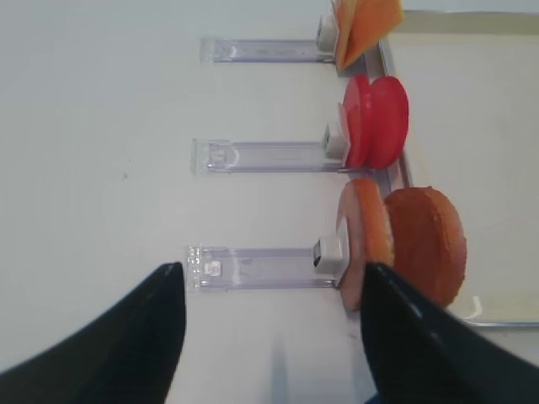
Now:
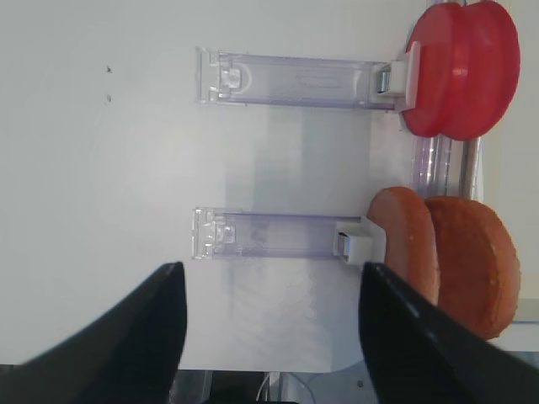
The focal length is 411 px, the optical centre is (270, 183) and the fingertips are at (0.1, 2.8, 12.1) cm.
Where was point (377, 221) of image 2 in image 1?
[340, 215]
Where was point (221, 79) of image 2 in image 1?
[210, 157]
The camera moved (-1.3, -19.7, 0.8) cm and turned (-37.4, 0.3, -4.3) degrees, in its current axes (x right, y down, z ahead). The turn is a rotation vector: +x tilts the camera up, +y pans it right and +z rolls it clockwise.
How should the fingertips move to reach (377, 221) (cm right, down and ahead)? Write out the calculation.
Match in image 1: (340, 215)
Lens distortion: small
Without the rotation = (340, 215) rotated by (37.4, -0.3, 4.3) degrees = (359, -76)
Parallax in y = -76 - 221 = -297 px
Pixels from centre = -76 - 183 = -259 px
Depth = (focal length × move down - pixels from centre × move ahead) / parallax = (411 × (-19.7) - (-259) × 0.8) / (-297) = (-8096.7 - (-207.2)) / (-297) = -7889.5 / (-297) = 26.6 cm
Right of the camera = (x - centre x) × depth / focal length = (377 - 270) × 26.6 / 411 = 6.9 cm
Down from the camera = (y - centre y) × depth / focal length = (221 - 183) × 26.6 / 411 = 2.5 cm
Offset = (right, down, depth) - fingertips = (6.9, 2.5, 26.6) - (0.1, 2.8, 12.1) = (6.8, -0.3, 14.5) cm
Would the fingertips close on that exact spot? no
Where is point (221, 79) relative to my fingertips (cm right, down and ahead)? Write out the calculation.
Match in image 1: (210, 157)
Lens distortion: small
Without the rotation = (210, 157) rotated by (37.4, -0.3, 4.3) degrees = (203, -182)
Parallax in y = -182 - 79 = -261 px
Pixels from centre = -182 - 183 = -365 px
Depth = (focal length × move down - pixels from centre × move ahead) / parallax = (411 × (-19.7) - (-365) × 0.8) / (-261) = (-8096.7 - (-292)) / (-261) = -7804.7 / (-261) = 29.9 cm
Right of the camera = (x - centre x) × depth / focal length = (221 - 270) × 29.9 / 411 = -3.6 cm
Down from the camera = (y - centre y) × depth / focal length = (79 - 183) × 29.9 / 411 = -7.6 cm
Offset = (right, down, depth) - fingertips = (-3.6, -7.6, 29.9) - (0.1, 2.8, 12.1) = (-3.7, -10.4, 17.8) cm
Would the fingertips close on that exact spot? no
